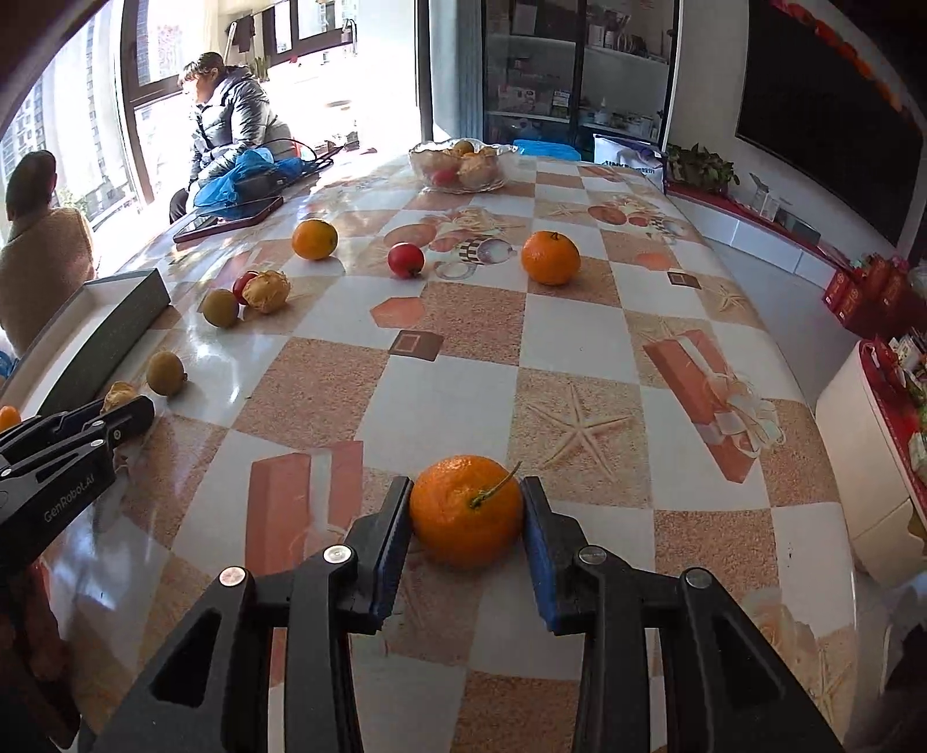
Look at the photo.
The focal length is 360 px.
From where this photo was taken, how far away is the small orange near 464,503, in cm?
9.8 centimetres.
Quick check: width of the small orange near 464,503, in cm?
3.4 centimetres.
